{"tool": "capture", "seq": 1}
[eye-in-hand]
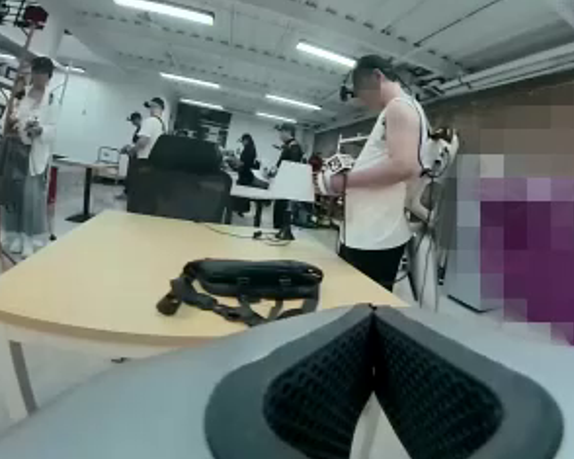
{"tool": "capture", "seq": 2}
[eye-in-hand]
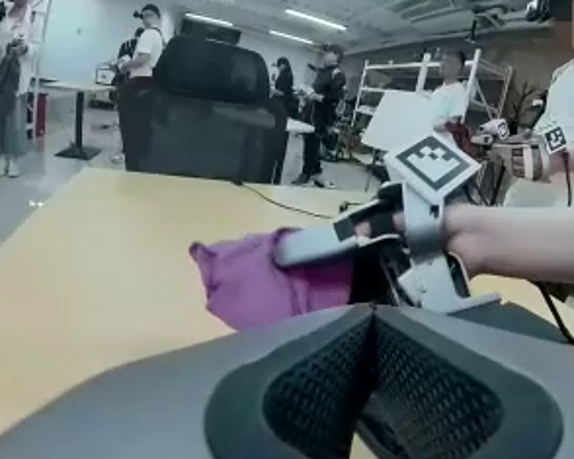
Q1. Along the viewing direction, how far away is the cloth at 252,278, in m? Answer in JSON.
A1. {"answer_m": 0.26}

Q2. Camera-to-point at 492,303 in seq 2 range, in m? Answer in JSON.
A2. {"answer_m": 0.19}

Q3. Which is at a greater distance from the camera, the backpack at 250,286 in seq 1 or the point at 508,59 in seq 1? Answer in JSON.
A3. {"answer": "point at 508,59 in seq 1"}

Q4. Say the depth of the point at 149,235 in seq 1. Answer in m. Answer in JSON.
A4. {"answer_m": 1.15}

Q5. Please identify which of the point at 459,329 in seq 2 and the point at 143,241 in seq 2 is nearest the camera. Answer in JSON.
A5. {"answer": "point at 459,329 in seq 2"}

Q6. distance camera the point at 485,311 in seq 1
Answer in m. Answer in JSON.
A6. {"answer_m": 2.54}

